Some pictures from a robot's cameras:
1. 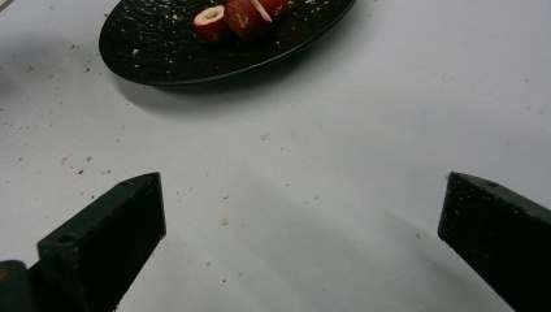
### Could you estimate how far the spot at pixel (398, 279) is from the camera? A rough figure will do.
10cm.

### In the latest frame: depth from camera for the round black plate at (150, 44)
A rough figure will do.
21cm.

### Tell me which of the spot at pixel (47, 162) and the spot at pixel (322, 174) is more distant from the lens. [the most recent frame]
The spot at pixel (47, 162).

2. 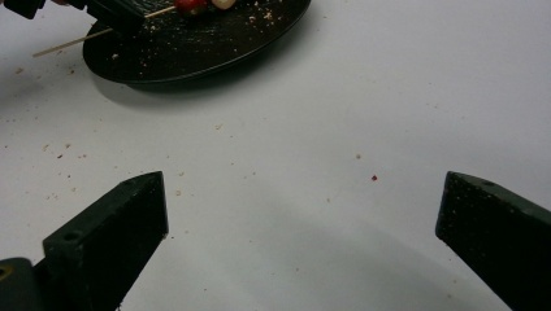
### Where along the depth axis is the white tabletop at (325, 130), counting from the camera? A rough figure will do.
17cm.

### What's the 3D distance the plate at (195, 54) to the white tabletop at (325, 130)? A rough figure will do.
13cm.

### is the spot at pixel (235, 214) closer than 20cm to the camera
Yes.

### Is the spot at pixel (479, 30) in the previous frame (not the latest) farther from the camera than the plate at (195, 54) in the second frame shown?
No.

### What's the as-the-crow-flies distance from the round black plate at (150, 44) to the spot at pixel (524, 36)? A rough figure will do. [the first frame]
24cm.

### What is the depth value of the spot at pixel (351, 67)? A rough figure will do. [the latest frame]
20cm.

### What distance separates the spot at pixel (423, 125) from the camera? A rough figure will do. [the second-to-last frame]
14cm.

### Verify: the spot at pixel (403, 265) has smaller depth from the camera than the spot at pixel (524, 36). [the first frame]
Yes.

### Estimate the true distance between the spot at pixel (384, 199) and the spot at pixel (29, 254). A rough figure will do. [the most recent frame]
19cm.

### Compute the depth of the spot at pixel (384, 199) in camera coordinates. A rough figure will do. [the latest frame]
14cm.

